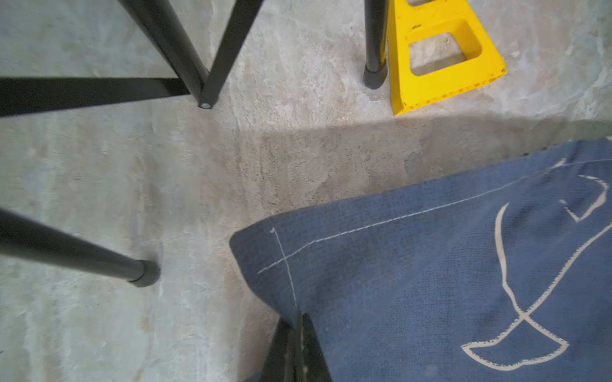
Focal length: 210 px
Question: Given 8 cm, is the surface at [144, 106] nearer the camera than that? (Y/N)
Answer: N.

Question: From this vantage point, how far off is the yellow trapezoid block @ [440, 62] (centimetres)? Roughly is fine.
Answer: 19 cm, roughly.

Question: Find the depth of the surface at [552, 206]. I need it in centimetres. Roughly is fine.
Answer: I'd say 17 cm.

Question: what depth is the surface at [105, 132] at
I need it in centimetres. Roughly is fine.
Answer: I'd estimate 17 cm.

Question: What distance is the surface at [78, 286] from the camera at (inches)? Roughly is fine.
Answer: Depth: 7 in.

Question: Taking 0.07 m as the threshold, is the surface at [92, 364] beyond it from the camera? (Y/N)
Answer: Y.

